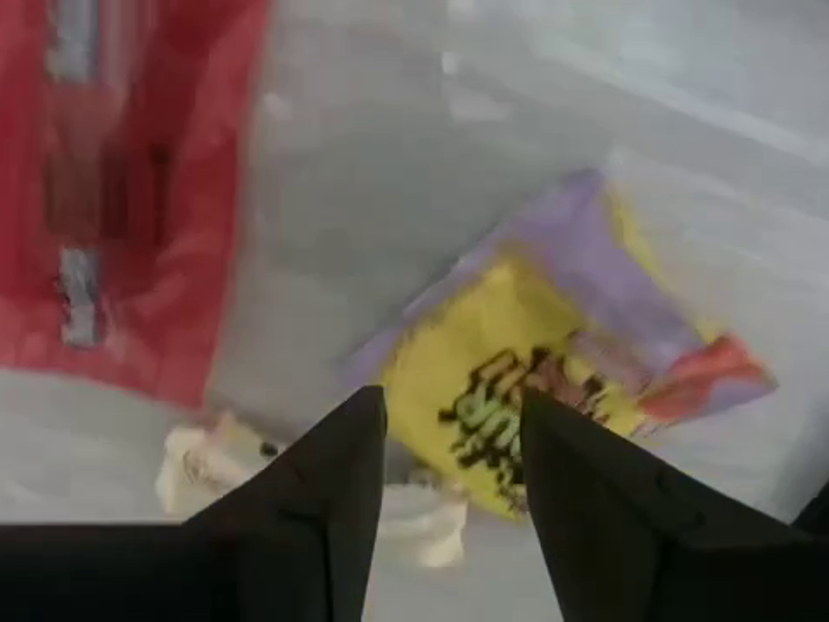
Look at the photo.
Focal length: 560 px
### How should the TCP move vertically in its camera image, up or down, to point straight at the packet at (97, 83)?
up

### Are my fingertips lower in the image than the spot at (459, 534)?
no

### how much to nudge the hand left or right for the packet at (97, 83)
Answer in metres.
left: 0.069

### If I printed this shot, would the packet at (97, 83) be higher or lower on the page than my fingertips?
higher

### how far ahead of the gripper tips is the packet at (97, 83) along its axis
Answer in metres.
0.017

